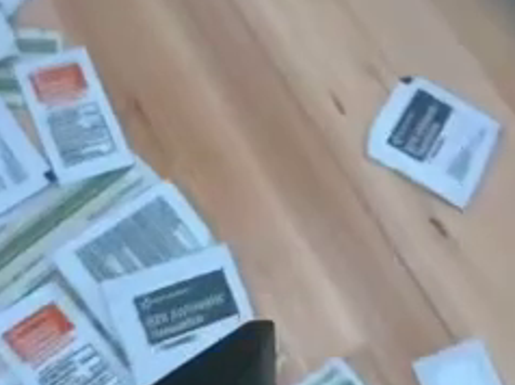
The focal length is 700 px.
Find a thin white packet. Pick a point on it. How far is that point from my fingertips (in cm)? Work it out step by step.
Where the fingertips would meet: pixel (427, 348), depth ≈ 10.9 cm
Thin white packet: pixel (433, 137), depth ≈ 33.7 cm
Forward = object depth - fingertip depth = 33.7 - 10.9 = 22.8 cm
Right of the fingertips ≈ 2.5 cm
Down from the fingertips ≈ -6.3 cm
Total distance = √(forward² + right² + down²) = √(22.8² + 2.5² + (-6.3)²) = 23.8 cm
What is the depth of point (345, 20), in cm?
35.3
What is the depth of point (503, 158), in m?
0.344
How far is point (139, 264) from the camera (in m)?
0.282
